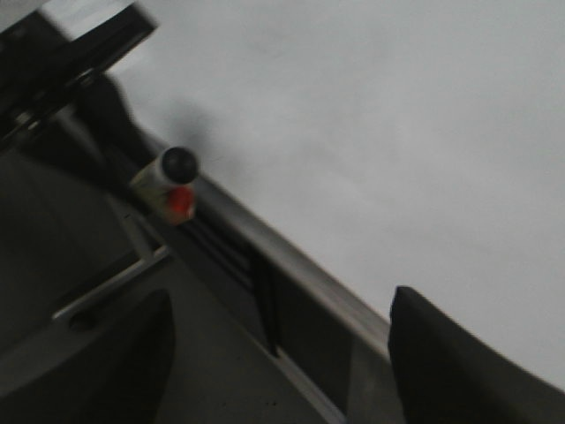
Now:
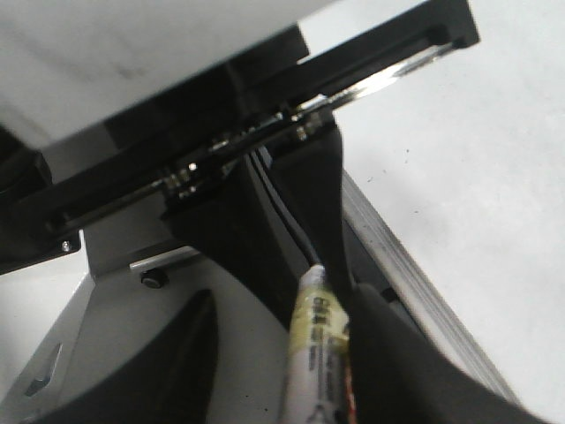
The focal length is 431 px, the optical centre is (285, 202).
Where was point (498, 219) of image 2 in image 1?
[267, 141]
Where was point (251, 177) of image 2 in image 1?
moved
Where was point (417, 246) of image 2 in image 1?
[227, 181]
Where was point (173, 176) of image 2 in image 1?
moved
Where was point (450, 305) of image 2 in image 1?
[255, 213]
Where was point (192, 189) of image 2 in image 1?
moved
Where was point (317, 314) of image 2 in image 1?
moved
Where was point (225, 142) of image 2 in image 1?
moved
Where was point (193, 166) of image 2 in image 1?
moved
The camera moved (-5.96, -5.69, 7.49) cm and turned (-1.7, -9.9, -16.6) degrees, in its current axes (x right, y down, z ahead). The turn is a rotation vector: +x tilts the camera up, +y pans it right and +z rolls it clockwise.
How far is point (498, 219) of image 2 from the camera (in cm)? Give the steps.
Match in image 1: (267, 141)
Lens distortion: small
Without the rotation = (267, 141) rotated by (1.7, 9.9, 16.6) degrees = (361, 135)
Shift in x = 361 − 498 = -137 px
Pixels from centre = 361 − 285 = 76 px
Depth = (focal length × move right − pixels from centre × move ahead) / shift = (431 × (-5.96) − 76 × 7.49) / (-137) = (-2568.76 − 569.24) / (-137) = -3138 / (-137) = 22.9 cm
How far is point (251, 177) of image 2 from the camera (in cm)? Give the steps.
Match in image 1: it moved, so can't triangulate
Depth ≈ 14.3 cm
